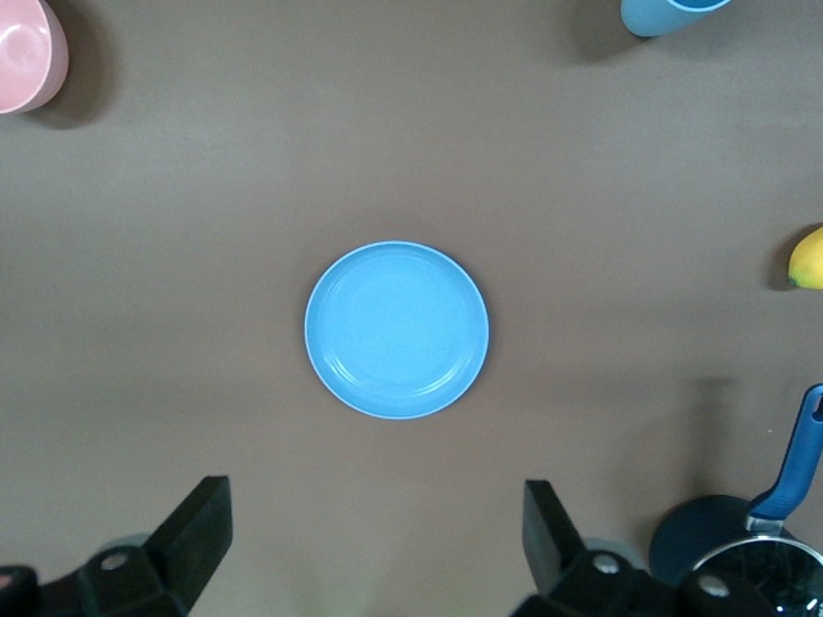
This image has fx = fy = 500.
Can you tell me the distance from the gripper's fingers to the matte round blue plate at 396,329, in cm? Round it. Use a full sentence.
The matte round blue plate at 396,329 lies roughly 39 centimetres from the fingertips.

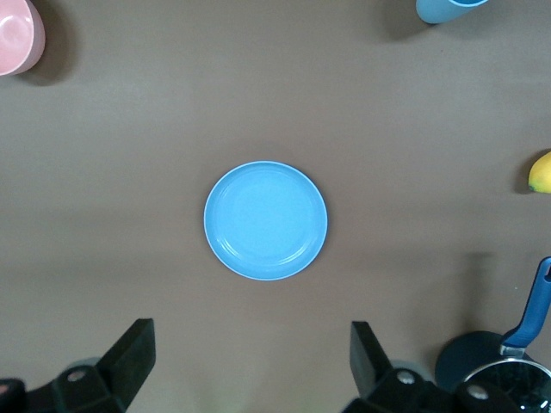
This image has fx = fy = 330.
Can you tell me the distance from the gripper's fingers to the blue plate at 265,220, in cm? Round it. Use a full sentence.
The blue plate at 265,220 lies roughly 39 centimetres from the fingertips.

